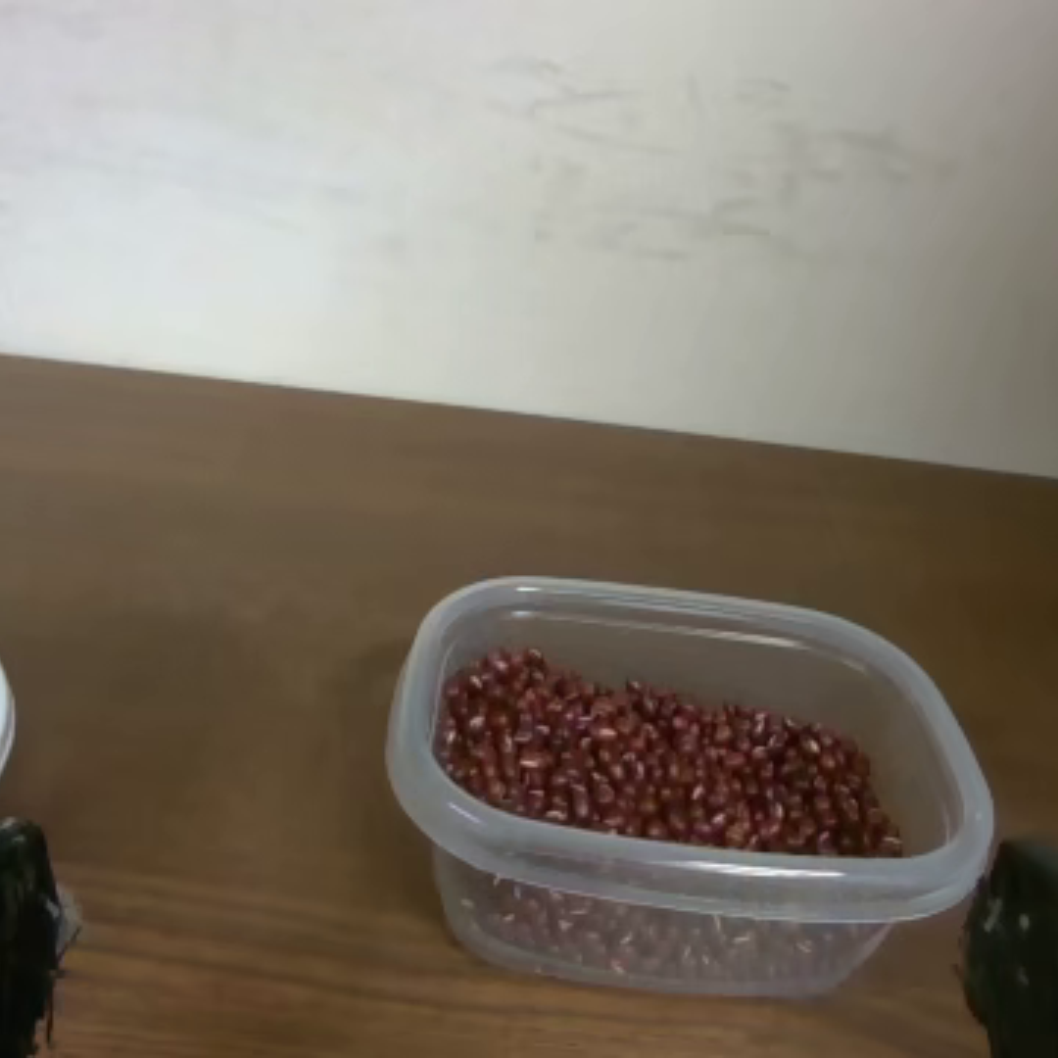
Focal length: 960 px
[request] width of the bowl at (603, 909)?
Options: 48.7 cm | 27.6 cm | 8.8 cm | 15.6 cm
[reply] 15.6 cm
